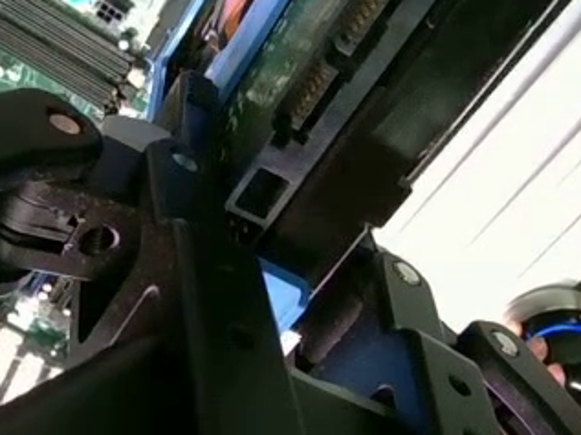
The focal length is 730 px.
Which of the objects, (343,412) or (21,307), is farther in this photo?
(21,307)

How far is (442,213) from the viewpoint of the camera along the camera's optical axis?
452mm

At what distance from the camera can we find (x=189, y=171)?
0.115 m

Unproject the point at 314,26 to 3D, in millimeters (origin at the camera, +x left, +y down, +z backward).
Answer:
(-4, -32, -121)

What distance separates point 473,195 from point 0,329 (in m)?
0.315

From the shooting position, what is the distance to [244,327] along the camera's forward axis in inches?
3.34

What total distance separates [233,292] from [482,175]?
372mm

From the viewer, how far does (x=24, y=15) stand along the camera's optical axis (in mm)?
368

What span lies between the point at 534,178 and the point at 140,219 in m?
0.370

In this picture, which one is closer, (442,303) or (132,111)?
(132,111)

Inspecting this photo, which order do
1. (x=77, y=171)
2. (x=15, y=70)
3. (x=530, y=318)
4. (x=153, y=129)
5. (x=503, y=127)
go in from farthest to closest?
(x=530, y=318), (x=503, y=127), (x=15, y=70), (x=153, y=129), (x=77, y=171)

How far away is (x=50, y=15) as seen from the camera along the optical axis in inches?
14.45

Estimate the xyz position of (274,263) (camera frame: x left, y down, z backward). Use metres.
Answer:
(0.003, 0.008, -0.132)

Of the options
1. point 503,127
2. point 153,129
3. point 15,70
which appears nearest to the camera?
point 153,129

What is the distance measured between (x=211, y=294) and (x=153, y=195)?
25 mm

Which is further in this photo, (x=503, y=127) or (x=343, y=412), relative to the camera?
(x=503, y=127)

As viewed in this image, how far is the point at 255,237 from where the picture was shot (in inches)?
5.07

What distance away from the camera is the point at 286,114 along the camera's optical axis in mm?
121

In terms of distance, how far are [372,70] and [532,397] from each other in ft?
0.182

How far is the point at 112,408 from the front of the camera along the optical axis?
0.242 ft

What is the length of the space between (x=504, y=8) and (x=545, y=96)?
327mm

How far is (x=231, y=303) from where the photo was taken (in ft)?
0.286

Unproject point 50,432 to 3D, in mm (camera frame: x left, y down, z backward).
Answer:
(23, 20, -67)
